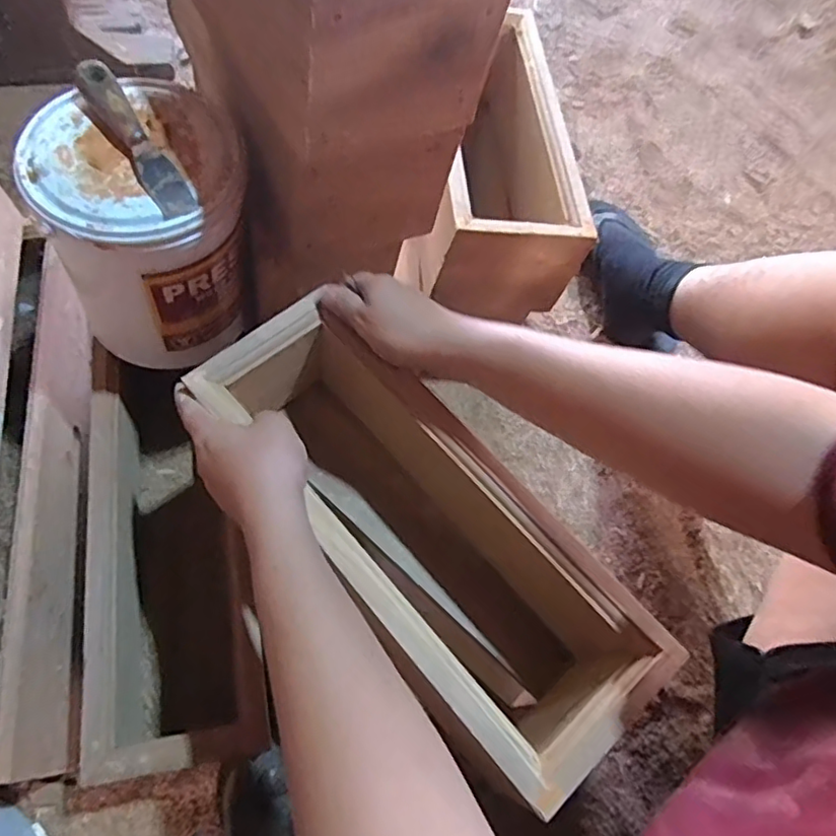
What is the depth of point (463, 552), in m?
0.444
